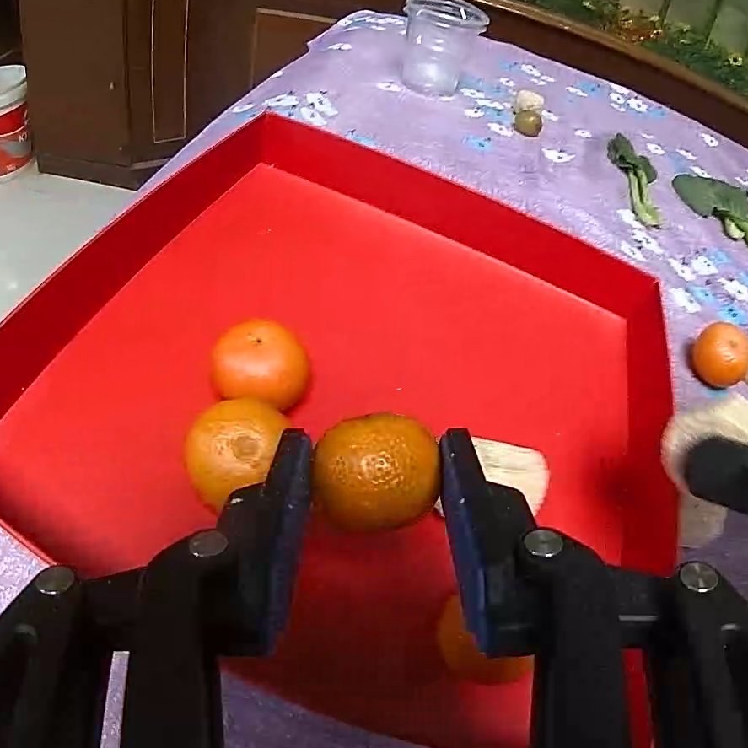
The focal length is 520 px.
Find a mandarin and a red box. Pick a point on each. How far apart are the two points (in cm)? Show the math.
Mandarin: pixel (376, 470), depth ≈ 10.9 cm
Red box: pixel (648, 347), depth ≈ 22.7 cm
Gap in the image plane ≈ 13.3 cm
Depth gap = 22.7 - 10.9 = 11.8 cm
Distance = √(gap in the image plane² + depth gap²) = √(13.3² + 11.8²) = 17.8 cm
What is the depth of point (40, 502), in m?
0.131
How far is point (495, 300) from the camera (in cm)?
25.1
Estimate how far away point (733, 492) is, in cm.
11.1
